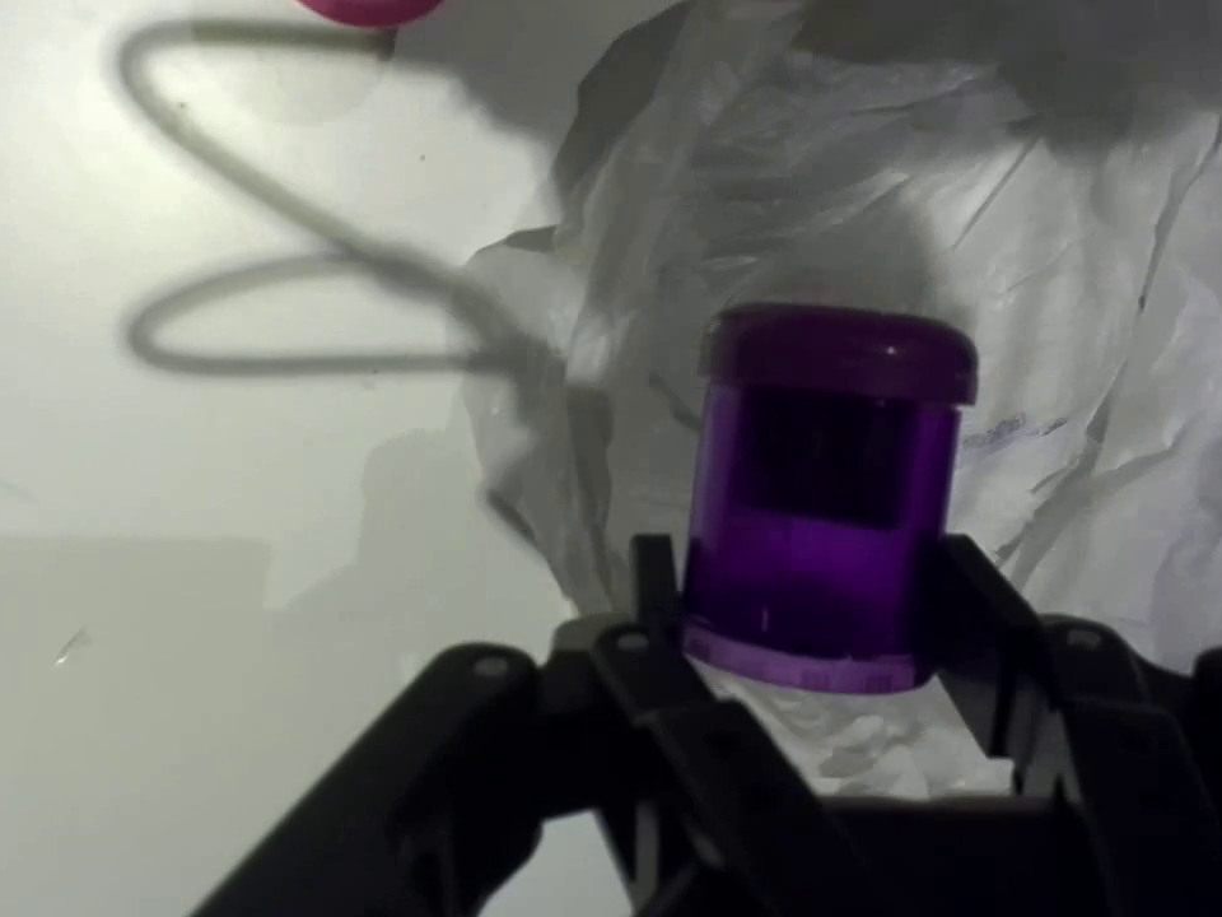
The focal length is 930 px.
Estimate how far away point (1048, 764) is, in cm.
10.7
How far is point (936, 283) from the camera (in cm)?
33.4
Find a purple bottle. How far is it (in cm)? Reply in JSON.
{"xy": [840, 386], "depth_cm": 14.2}
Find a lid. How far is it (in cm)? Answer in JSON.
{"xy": [778, 345], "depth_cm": 14.4}
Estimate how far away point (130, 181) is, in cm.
26.7
